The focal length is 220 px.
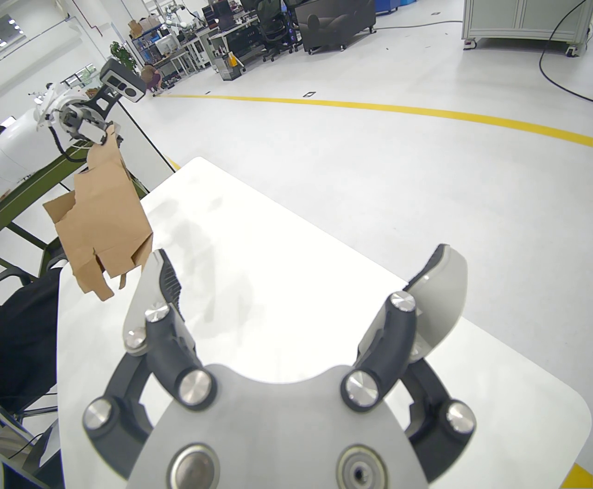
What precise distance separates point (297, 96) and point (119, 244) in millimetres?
2557

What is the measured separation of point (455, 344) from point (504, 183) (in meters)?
1.20

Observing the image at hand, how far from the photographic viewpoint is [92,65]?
3.93m

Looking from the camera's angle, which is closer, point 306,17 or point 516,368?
point 516,368

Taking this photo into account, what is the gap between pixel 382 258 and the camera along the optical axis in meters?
0.99

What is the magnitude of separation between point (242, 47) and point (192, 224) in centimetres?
354.2

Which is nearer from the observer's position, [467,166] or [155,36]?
[467,166]

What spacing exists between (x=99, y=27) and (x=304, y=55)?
4.16 metres

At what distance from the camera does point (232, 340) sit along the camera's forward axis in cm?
34.0

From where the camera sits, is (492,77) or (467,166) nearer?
(467,166)

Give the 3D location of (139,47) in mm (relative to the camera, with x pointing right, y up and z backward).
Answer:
(-2543, 3044, -3425)

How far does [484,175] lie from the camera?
1.07 meters

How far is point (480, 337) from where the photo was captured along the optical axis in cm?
23.3

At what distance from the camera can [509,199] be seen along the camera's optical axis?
3.106 feet

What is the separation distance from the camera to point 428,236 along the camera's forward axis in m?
0.98

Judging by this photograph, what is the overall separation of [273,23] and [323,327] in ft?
13.01

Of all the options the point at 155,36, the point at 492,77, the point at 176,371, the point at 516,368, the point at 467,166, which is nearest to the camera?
the point at 176,371

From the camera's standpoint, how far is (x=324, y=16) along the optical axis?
2.54 metres

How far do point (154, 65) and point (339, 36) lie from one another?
289.5 cm

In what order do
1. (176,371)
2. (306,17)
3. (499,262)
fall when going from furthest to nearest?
(306,17) > (499,262) > (176,371)

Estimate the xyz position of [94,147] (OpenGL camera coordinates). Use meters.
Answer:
(-0.305, 0.128, -0.324)

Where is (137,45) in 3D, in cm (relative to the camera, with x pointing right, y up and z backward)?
(-256.0, 307.5, -340.8)

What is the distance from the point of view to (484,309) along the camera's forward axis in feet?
2.41
